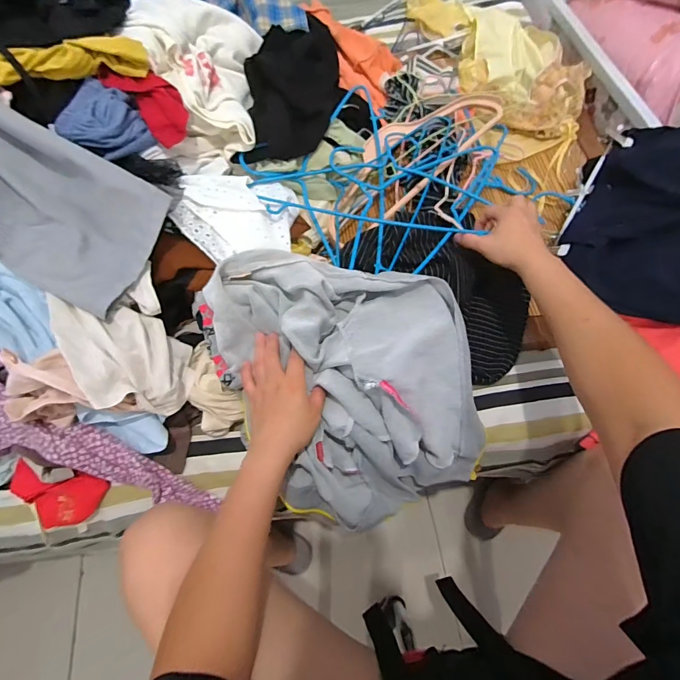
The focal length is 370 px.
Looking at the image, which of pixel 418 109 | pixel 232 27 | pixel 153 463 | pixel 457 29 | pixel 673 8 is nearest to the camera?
pixel 153 463

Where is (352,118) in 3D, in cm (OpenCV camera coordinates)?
(2.4, -42.7, 71.1)

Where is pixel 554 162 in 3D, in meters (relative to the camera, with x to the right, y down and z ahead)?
(0.421, -0.350, 0.726)

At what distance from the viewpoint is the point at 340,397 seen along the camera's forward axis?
0.469m

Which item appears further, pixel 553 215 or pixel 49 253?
pixel 553 215

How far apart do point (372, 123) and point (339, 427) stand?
548mm

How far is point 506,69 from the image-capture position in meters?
0.805

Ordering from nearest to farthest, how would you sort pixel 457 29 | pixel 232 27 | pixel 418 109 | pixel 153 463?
pixel 153 463, pixel 232 27, pixel 418 109, pixel 457 29

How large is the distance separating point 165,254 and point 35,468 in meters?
0.318

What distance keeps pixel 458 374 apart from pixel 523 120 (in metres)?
0.591

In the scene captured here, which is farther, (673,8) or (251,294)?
(673,8)

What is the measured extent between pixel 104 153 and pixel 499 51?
84.8cm

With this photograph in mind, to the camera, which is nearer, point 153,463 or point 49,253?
point 49,253

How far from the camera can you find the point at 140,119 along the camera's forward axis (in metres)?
0.519

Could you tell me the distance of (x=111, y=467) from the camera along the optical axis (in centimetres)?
46.4

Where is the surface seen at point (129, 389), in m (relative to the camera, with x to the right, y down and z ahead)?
(-0.247, 0.058, 0.432)

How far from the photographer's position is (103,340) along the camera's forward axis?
43.5 cm

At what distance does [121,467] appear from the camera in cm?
46.8

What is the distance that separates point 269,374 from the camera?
1.522 feet

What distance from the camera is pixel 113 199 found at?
45.2 cm

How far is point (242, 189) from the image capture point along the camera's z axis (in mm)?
550

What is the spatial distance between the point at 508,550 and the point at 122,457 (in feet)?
2.510

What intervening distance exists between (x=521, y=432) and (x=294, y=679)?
406mm
